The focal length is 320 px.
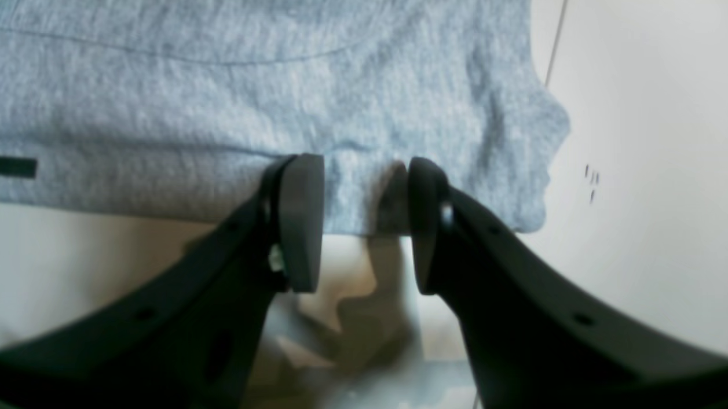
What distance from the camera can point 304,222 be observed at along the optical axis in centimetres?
8.1

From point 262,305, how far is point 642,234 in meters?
0.182

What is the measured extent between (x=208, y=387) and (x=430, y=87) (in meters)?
0.115

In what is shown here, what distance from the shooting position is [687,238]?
0.546 ft

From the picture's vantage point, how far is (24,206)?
0.326 ft

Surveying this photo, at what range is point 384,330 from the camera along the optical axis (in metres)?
0.132

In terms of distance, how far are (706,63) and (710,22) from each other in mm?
19

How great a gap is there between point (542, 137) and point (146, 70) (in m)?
0.149

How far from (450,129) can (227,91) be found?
0.270 ft

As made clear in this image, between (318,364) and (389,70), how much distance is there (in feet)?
0.385

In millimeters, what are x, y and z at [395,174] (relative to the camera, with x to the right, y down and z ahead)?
(11, -11, 114)

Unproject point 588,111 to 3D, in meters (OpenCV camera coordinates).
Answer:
(0.098, -0.041, 0.139)

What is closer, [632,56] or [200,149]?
[200,149]

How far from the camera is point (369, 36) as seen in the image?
115 millimetres

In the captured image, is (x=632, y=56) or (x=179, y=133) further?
(x=632, y=56)

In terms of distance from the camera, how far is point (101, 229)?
105mm

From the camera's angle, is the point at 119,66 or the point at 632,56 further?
the point at 632,56

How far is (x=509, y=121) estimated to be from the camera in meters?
0.127

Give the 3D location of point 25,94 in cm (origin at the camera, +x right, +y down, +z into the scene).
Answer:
(-10.4, -3.4, 9.5)

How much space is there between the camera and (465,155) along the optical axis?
0.128m

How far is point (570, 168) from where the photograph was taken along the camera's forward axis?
141 millimetres
